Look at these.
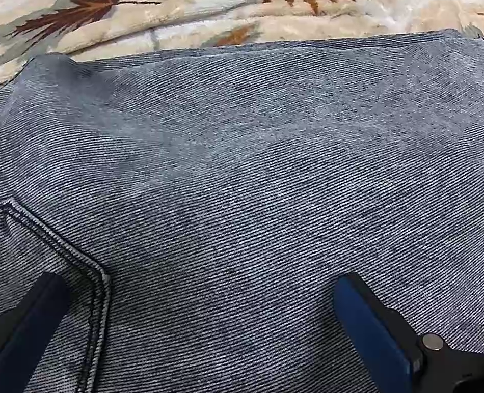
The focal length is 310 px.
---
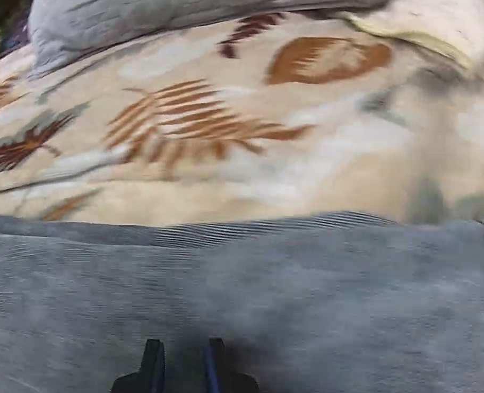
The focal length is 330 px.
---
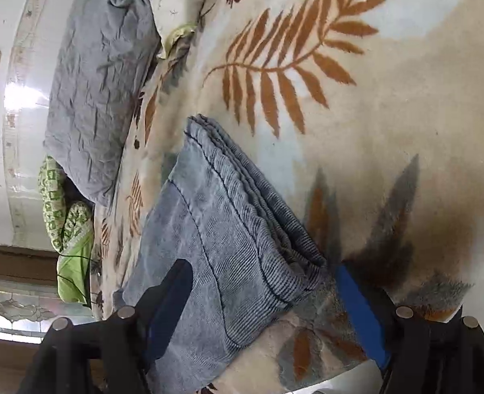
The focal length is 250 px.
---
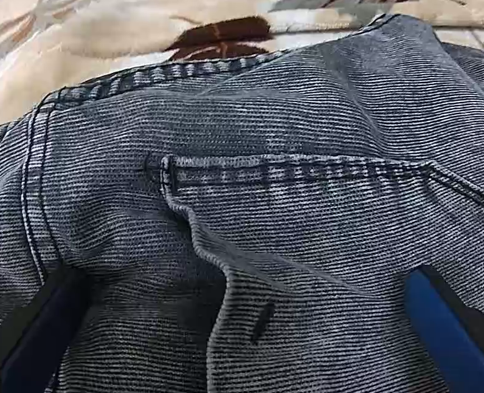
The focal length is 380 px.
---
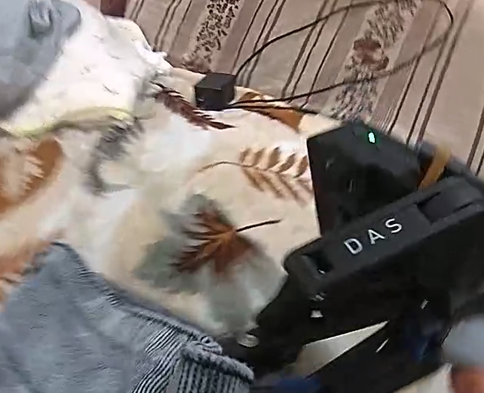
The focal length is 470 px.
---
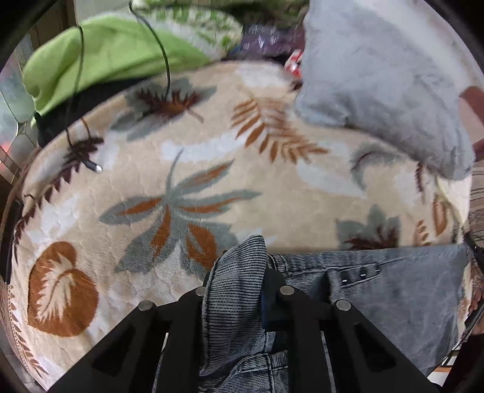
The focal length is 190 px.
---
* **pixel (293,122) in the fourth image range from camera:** 12 cm
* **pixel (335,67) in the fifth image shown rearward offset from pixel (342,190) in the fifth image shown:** 42 cm
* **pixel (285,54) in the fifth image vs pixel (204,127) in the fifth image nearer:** pixel (204,127) in the fifth image
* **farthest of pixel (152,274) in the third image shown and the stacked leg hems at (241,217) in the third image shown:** pixel (152,274) in the third image shown
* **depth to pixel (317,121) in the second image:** 23 cm
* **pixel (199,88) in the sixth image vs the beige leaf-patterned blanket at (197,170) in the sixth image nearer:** the beige leaf-patterned blanket at (197,170) in the sixth image
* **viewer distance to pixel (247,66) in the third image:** 18 cm
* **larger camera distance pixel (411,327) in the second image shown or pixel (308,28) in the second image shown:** pixel (308,28) in the second image shown
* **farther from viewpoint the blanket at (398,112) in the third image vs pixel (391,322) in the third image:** the blanket at (398,112) in the third image
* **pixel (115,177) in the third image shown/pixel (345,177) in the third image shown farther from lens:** pixel (115,177) in the third image shown
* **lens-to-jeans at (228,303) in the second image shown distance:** 12 cm
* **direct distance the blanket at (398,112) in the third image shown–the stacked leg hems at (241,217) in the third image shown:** 10 cm
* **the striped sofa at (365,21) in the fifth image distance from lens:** 63 cm
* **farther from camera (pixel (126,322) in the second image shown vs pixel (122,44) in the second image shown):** pixel (122,44) in the second image shown
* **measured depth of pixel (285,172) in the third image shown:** 14 cm
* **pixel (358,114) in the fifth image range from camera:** 62 cm
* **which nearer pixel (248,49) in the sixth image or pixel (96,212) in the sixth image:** pixel (96,212) in the sixth image
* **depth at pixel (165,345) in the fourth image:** 9 cm
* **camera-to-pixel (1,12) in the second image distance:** 51 cm
